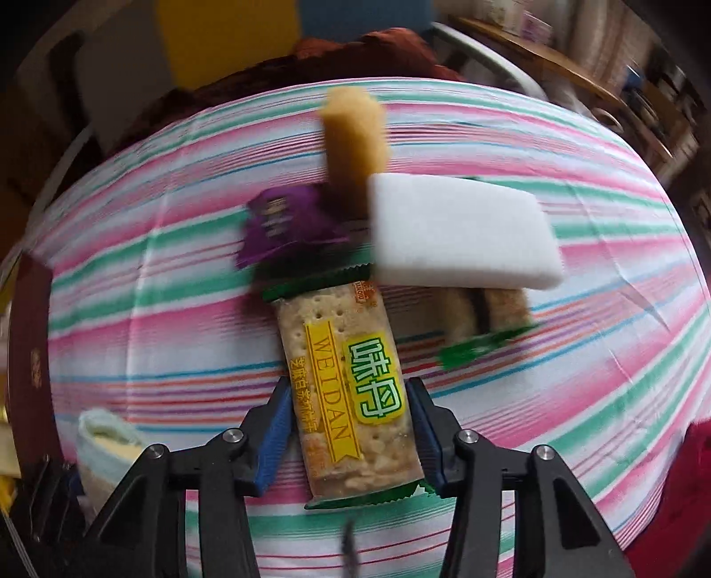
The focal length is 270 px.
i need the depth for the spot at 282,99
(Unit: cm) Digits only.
21.2
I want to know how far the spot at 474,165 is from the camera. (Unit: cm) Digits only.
17.0
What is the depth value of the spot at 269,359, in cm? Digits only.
12.7
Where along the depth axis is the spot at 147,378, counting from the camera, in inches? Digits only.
4.9
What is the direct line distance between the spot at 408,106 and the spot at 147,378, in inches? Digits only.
11.7
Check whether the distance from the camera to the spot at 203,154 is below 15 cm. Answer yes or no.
No.
